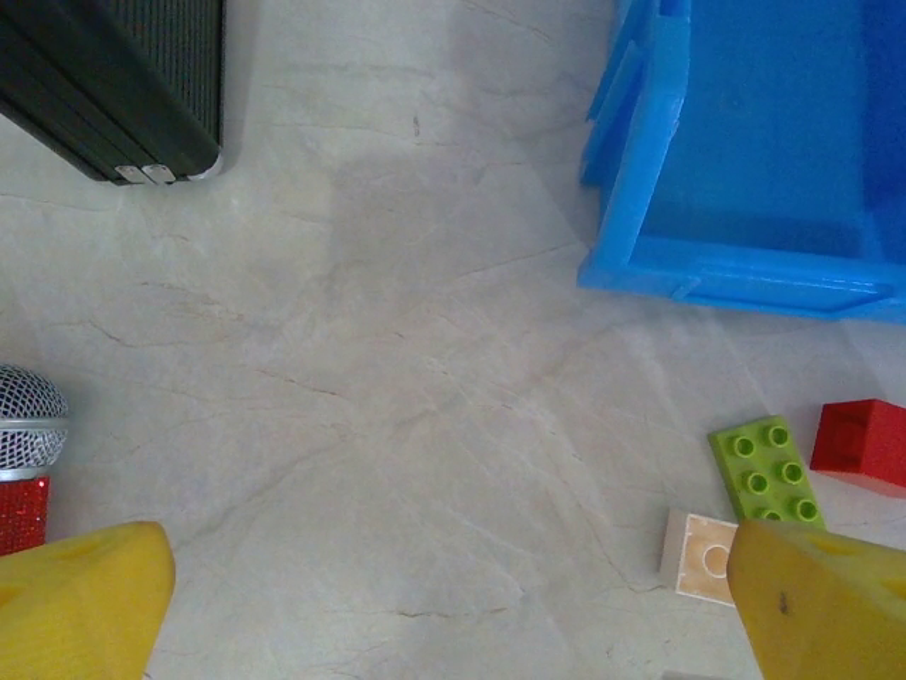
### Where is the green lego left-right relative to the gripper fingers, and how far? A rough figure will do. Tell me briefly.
14 cm right, more or less.

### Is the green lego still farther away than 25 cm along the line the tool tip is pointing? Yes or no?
no

